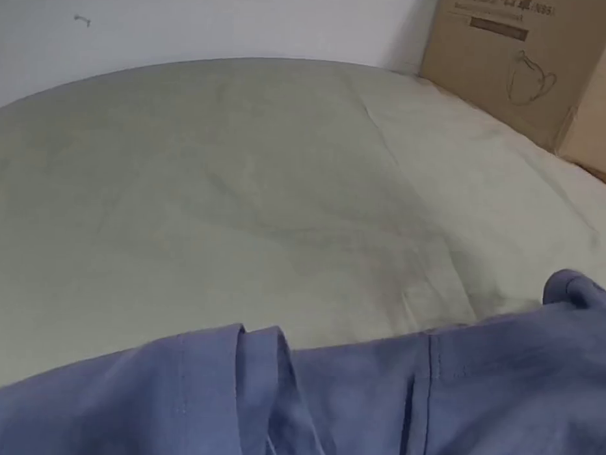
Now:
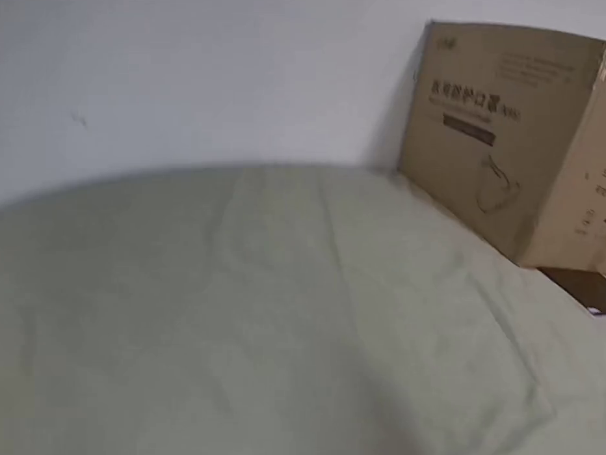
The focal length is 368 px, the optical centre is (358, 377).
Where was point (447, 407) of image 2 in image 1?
[507, 224]
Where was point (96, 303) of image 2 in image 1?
[87, 135]
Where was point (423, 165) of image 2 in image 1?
[449, 68]
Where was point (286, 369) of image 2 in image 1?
[308, 166]
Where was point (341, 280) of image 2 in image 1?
[370, 121]
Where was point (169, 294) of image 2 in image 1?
[171, 121]
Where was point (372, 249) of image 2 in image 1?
[402, 109]
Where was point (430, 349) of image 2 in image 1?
[478, 179]
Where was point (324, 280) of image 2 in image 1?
[351, 118]
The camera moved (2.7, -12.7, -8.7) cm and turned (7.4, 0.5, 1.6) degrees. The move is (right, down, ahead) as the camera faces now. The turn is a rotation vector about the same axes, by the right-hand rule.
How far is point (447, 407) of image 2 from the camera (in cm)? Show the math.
Match in image 1: (507, 224)
Lens distortion: too large to triangulate
Depth by eye: about 38.1 cm
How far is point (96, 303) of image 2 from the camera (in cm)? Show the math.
Match in image 1: (87, 135)
Lens distortion: too large to triangulate
Depth by eye: about 39.2 cm
